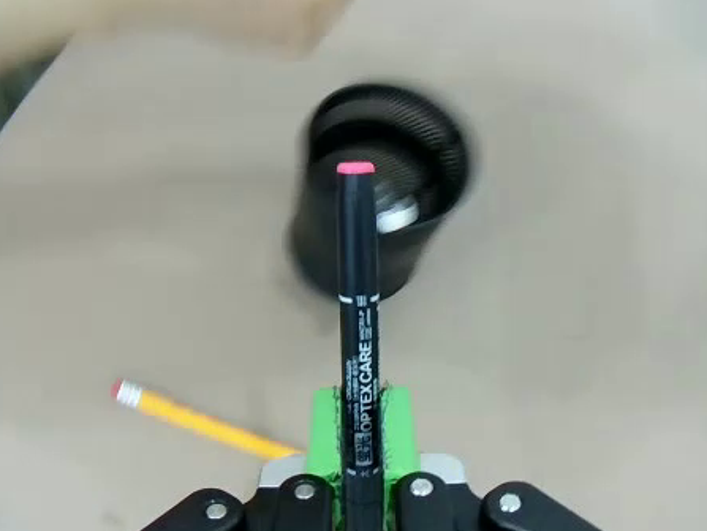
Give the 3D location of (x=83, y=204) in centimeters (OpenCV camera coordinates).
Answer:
(-16.7, -3.8, 32.7)

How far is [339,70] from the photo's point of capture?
15.55 inches

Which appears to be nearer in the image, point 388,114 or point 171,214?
point 388,114

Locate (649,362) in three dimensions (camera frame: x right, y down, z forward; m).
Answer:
(0.200, 0.065, 0.349)

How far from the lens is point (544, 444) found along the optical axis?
12.45 inches

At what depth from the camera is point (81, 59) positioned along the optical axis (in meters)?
0.367

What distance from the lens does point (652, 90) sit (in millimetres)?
451

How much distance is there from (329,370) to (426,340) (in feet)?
0.195

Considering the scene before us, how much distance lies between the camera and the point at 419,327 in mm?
333

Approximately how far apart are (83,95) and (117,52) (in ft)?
0.143

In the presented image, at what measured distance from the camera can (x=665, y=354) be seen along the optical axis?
35.3 centimetres

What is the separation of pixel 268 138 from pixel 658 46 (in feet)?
1.301

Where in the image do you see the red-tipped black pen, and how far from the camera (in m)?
(358, 282), 0.122 m

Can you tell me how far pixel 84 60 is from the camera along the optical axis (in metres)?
0.367

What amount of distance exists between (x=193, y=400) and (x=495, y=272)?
198 millimetres

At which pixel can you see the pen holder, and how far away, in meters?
(427, 161), 0.282 meters

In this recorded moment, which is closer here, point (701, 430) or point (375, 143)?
point (375, 143)

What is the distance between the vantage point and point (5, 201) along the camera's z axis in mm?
319
